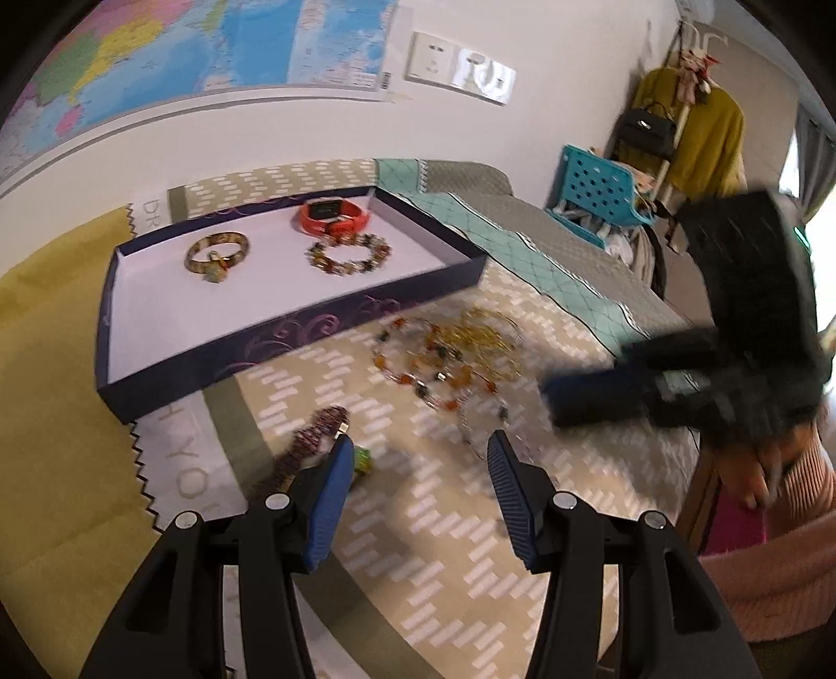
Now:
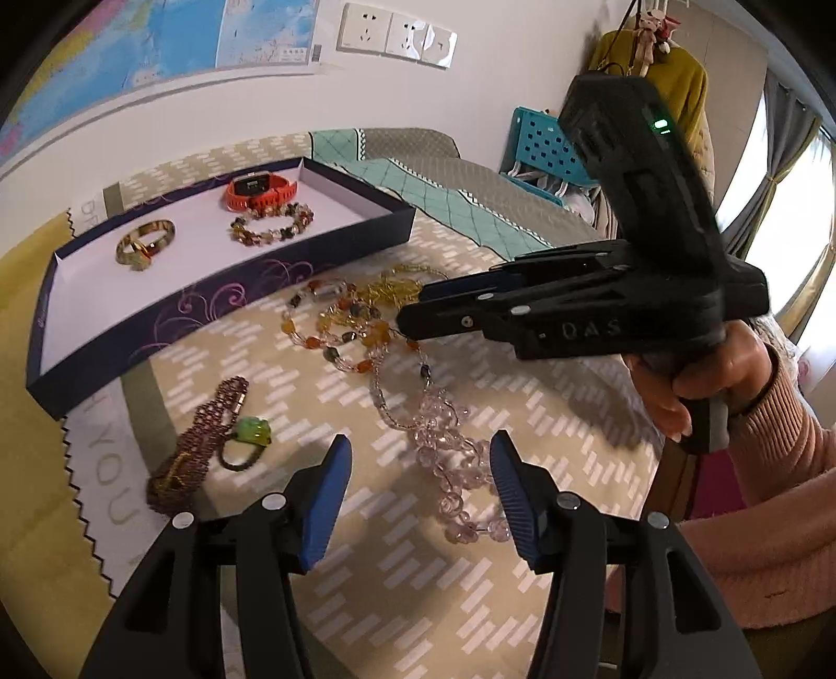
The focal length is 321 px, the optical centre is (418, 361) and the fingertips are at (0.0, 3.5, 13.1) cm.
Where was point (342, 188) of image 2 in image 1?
[414, 224]
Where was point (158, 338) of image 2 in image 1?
[248, 358]
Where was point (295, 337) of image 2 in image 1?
[388, 373]
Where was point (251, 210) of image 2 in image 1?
[328, 236]
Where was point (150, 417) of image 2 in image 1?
[240, 435]
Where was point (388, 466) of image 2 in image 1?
[475, 494]
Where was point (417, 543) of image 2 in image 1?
[496, 560]
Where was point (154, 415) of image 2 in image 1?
[245, 434]
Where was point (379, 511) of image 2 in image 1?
[466, 533]
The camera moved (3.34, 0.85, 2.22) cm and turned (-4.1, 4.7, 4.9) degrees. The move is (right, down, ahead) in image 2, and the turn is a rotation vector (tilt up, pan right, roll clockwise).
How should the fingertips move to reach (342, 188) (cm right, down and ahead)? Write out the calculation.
Same point in image 1: (414, 224)
Lens distortion: too large to triangulate
Estimated depth ≈ 27.8 cm
Right of the camera ≈ -7.5 cm
Down from the camera ≈ -17.1 cm
From the fingertips = (right, down, depth) − fingertips = (-7.5, -17.1, 27.8) − (0.0, 3.5, 13.1) = (-7.5, -20.6, 14.7) cm
If I closed now, would that point be between the fingertips? no
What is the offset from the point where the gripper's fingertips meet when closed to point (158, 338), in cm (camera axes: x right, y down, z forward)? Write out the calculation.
Same point in image 1: (248, 358)
Lens distortion: too large to triangulate
Estimated depth ≈ 13.2 cm
Right of the camera ≈ -14.2 cm
Down from the camera ≈ -1.3 cm
From the fingertips = (right, down, depth) − fingertips = (-14.2, -1.3, 13.2) − (0.0, 3.5, 13.1) = (-14.2, -4.8, 0.1) cm
If I closed now, would that point be between the fingertips? no
